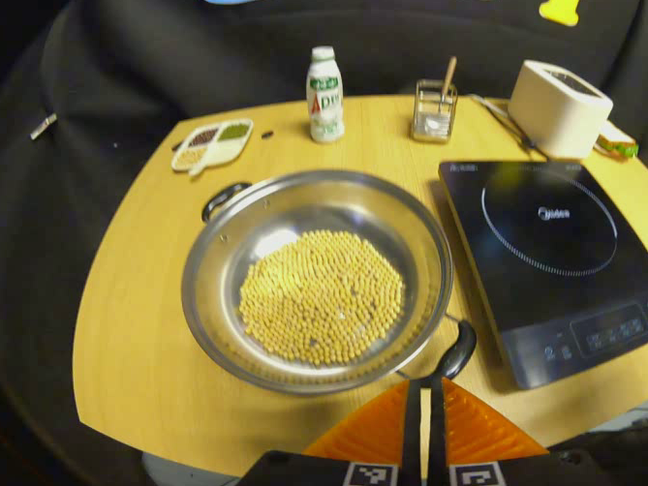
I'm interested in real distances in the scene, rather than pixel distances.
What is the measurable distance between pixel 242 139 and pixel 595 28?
106.1 cm

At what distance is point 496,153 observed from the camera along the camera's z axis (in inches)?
19.21

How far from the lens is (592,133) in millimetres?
375

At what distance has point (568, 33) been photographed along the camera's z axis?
1.574 ft

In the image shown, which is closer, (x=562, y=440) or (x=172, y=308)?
(x=562, y=440)

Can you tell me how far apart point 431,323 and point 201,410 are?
0.279m

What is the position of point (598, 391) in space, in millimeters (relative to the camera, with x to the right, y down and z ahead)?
(276, 194, 199)

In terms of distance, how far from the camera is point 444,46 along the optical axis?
0.613 metres

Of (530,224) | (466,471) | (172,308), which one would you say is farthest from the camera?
(172,308)

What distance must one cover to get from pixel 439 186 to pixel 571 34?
0.770 meters

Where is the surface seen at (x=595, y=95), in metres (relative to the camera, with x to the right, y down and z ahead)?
(0.472, -0.328, 0.346)

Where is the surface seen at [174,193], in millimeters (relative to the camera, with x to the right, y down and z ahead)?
(-294, -102, 542)

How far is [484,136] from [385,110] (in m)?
0.236

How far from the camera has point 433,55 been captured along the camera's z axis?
2.098 ft

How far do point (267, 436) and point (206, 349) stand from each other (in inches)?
4.79

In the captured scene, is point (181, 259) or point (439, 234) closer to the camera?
point (439, 234)

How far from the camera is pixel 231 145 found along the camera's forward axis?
0.584 metres

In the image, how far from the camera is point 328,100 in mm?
491

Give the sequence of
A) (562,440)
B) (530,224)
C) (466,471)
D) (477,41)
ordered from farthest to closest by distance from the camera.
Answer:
1. (477,41)
2. (530,224)
3. (562,440)
4. (466,471)

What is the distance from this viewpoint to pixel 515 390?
0.234 metres

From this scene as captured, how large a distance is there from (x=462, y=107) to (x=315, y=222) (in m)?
0.530

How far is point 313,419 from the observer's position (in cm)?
26.5

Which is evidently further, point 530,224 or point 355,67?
point 355,67
